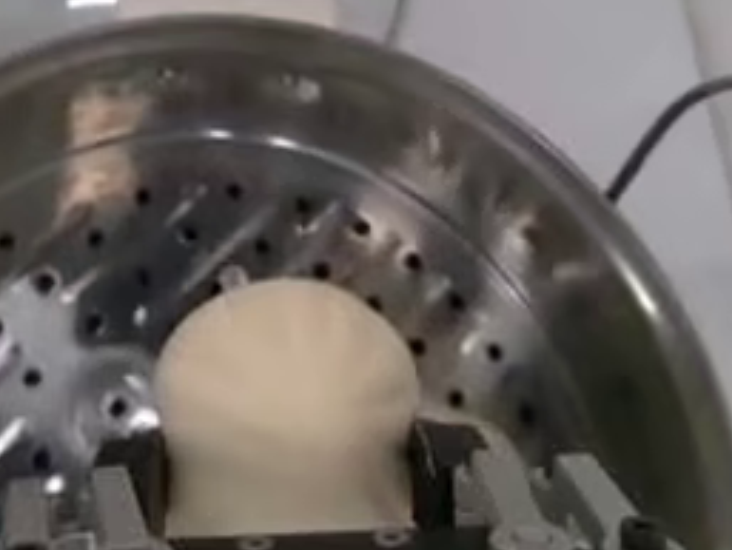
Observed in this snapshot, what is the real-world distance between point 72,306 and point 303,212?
3.73 inches

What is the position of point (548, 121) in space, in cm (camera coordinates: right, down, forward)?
(10.6, -9.2, 57.2)

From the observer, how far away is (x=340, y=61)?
31.0 cm

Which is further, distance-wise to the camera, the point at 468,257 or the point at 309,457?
the point at 468,257

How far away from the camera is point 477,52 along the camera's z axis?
0.57 m

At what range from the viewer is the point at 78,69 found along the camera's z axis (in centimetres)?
29.2

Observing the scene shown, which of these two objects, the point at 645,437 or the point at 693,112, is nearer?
the point at 645,437

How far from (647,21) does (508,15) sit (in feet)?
0.31

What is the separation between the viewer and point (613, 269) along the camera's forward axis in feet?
1.03

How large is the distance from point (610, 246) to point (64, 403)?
191 mm

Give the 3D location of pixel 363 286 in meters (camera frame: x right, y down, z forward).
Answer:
(-0.002, 0.004, 0.359)

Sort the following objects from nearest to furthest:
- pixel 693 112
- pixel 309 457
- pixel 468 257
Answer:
pixel 309 457 < pixel 468 257 < pixel 693 112

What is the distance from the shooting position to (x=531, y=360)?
344 millimetres

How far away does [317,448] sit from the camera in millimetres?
214

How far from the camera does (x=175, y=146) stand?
1.165 feet

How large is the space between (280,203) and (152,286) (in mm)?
59

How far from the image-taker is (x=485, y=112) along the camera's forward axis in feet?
1.03

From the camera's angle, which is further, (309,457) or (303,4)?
(303,4)

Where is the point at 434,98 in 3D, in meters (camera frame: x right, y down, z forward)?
(0.021, -0.058, 0.313)

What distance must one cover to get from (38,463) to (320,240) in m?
0.13

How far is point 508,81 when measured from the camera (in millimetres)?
574

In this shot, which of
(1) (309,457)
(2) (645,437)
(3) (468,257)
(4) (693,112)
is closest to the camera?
(1) (309,457)

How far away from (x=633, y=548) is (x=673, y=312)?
0.512ft
